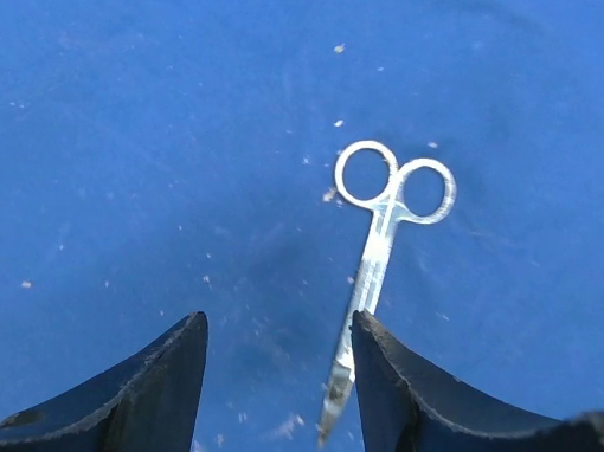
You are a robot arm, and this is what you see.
Q: is pixel (178, 385) closer than 20 cm to the camera
A) Yes B) No
A: A)
Q: Give me the range from the camera to pixel (586, 8).
A) 19.9 cm B) 13.9 cm
A: A)
Q: Please determine how far apart pixel (309, 104) and pixel (178, 385) are.
A) 5.4 cm B) 12.8 cm C) 8.3 cm
A: B)
Q: What depth would a depth sensor at the camera report for pixel (309, 104)?
A) 4.1 cm B) 8.9 cm C) 19.4 cm D) 1.9 cm
A: C)
Q: what is distance of pixel (345, 223) to the camera
A) 34.5 cm B) 60.7 cm C) 19.6 cm D) 106.6 cm
A: C)
